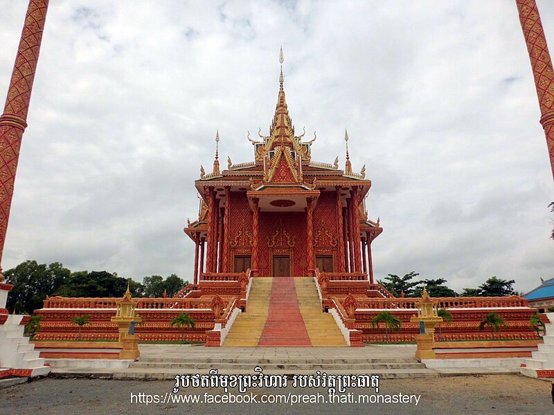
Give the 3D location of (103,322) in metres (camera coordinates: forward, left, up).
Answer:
(13.41, 6.28, -4.18)

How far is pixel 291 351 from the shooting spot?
9.51 meters

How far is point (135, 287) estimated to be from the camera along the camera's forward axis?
53.4m

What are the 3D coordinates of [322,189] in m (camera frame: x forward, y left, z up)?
(24.52, -3.00, 1.17)

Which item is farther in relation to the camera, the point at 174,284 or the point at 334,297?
the point at 174,284

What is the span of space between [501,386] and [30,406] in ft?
24.1

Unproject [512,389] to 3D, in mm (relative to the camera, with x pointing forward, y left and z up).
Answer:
(6152, -3905, -3019)

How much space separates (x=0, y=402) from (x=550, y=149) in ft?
37.5

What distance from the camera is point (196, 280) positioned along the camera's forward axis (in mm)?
27766

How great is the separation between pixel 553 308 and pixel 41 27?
19.2 m

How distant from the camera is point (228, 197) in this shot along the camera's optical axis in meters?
23.6

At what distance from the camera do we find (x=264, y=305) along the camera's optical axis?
15.5 metres

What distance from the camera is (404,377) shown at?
6.97 metres

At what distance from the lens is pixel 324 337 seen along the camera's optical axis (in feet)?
39.3

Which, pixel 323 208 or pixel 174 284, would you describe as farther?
pixel 174 284

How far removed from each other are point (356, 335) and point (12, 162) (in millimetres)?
10061

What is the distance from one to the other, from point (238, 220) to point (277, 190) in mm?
4575

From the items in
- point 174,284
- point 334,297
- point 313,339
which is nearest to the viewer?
point 313,339

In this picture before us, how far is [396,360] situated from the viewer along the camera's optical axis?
26.0 ft

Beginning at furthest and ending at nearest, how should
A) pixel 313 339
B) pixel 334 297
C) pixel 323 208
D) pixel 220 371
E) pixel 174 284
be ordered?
1. pixel 174 284
2. pixel 323 208
3. pixel 334 297
4. pixel 313 339
5. pixel 220 371

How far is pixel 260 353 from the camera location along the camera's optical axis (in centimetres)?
897

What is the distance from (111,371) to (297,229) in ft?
56.6

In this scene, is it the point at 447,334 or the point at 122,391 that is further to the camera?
the point at 447,334
